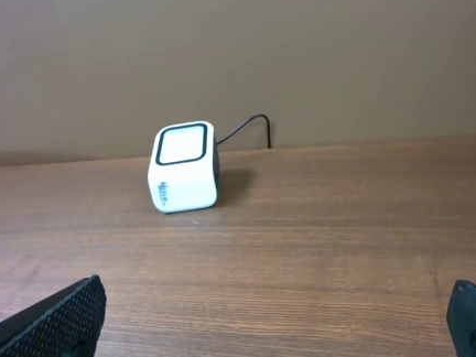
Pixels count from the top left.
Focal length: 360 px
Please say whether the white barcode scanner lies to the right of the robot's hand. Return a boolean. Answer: False
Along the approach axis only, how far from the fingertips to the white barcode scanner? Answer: About 0.356 m
